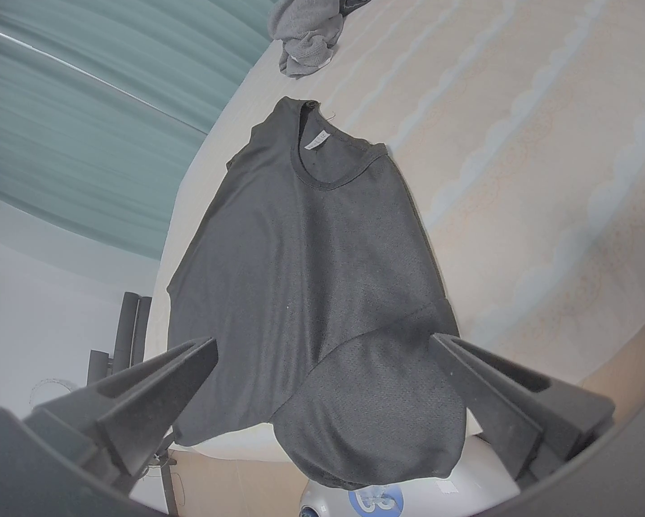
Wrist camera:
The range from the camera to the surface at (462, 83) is 0.139 m.
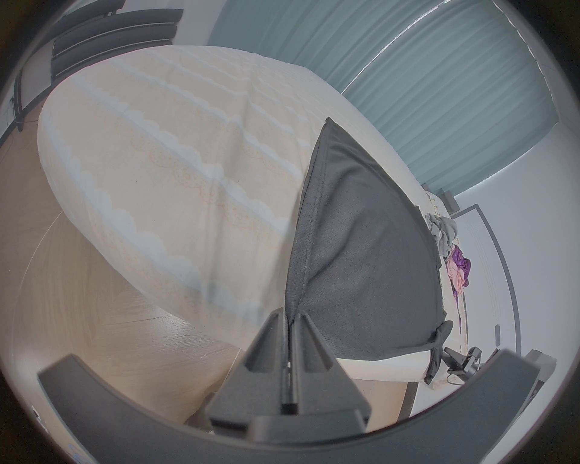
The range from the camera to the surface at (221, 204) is 0.116 m.
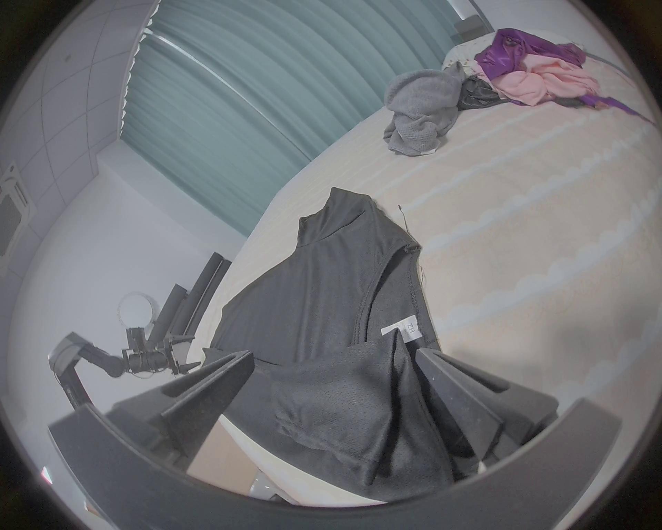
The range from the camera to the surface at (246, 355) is 0.082 m.
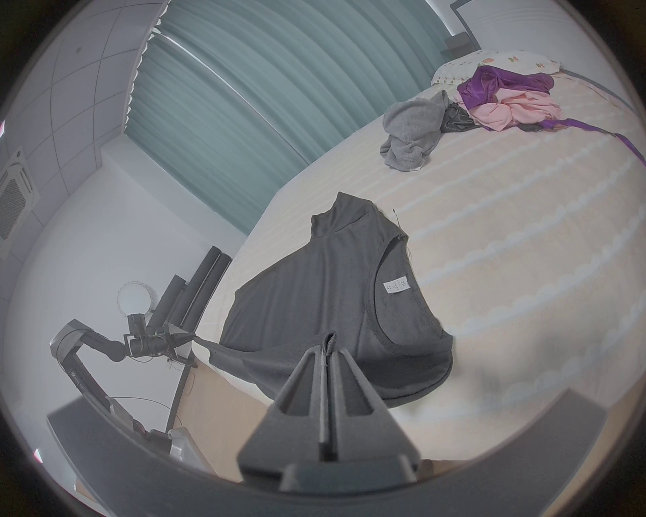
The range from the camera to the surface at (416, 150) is 0.309 m.
